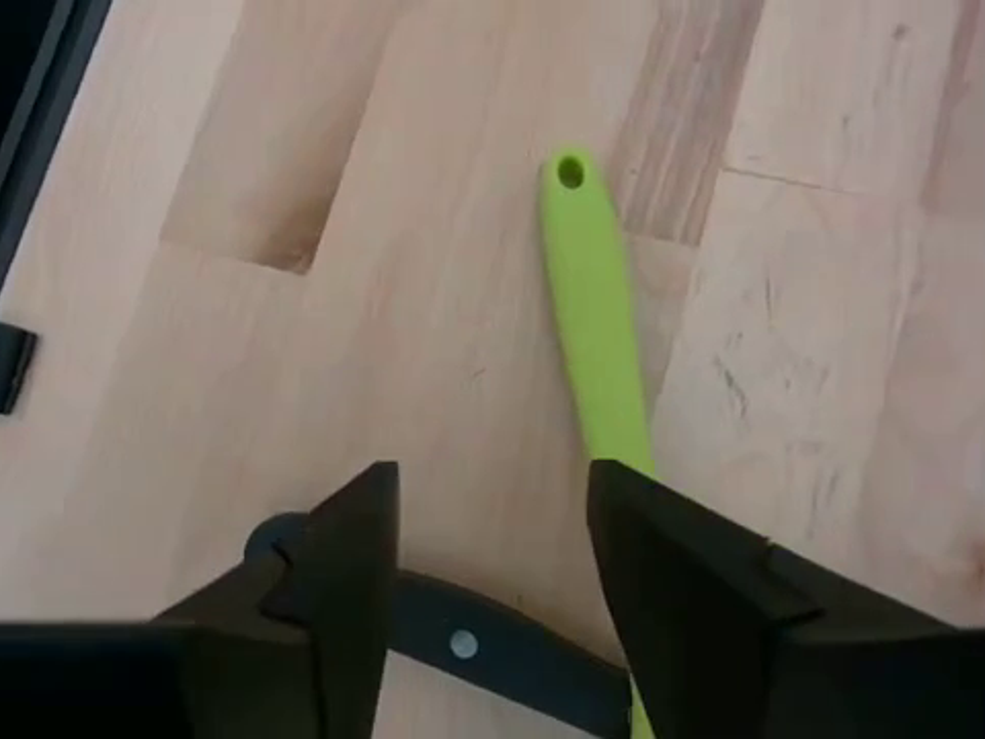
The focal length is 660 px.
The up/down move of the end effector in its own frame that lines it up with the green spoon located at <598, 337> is 1.2 centimeters up.
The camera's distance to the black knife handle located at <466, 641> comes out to 13.6 centimeters.
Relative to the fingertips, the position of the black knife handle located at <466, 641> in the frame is lower.
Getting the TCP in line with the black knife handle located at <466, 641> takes 0.3 centimeters left and 4.5 centimeters down.
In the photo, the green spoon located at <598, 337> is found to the right of the gripper.
